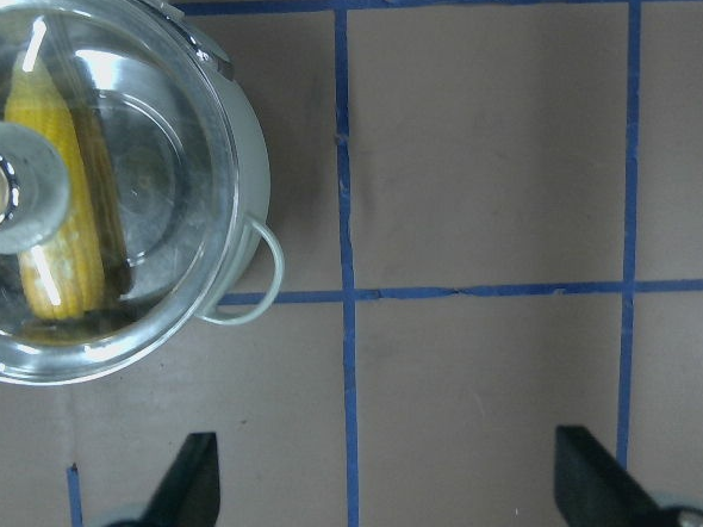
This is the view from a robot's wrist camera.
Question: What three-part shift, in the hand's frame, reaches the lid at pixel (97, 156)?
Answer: The lid at pixel (97, 156) is 186 millimeters left, 91 millimeters up and 243 millimeters forward.

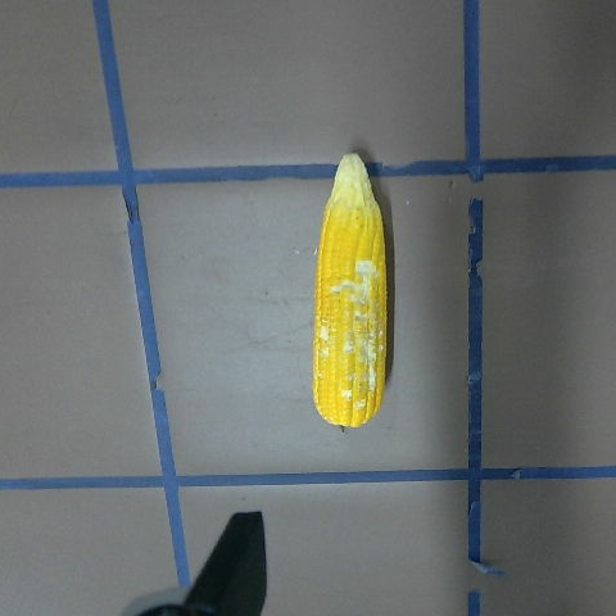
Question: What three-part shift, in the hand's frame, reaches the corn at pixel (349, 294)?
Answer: The corn at pixel (349, 294) is 43 millimeters left, 42 millimeters up and 228 millimeters forward.

